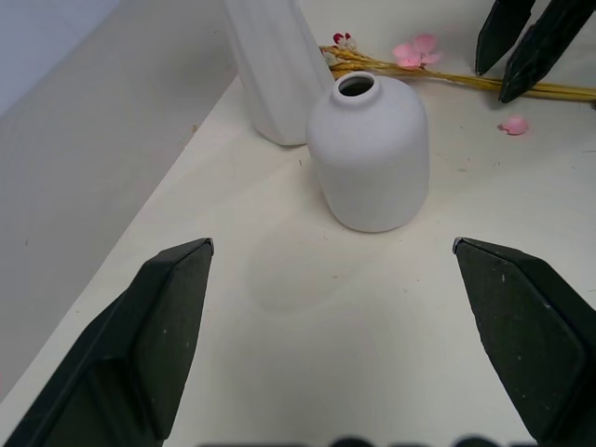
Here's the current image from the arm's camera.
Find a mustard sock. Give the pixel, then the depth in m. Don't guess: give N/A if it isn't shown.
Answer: N/A
